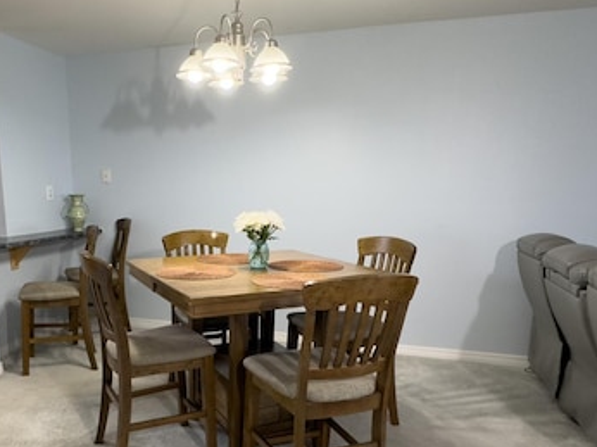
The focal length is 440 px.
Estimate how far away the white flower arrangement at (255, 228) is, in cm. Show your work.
Edge pixels: (234, 227), (284, 225)
Real span ≈ 25.2 cm
Span in pixels = √((284 − 234)² + (227 − 225)²) = 50 px
Distance = focal length × real span / span in pixels = 440 × 25.2 / 50 = 221.8 cm
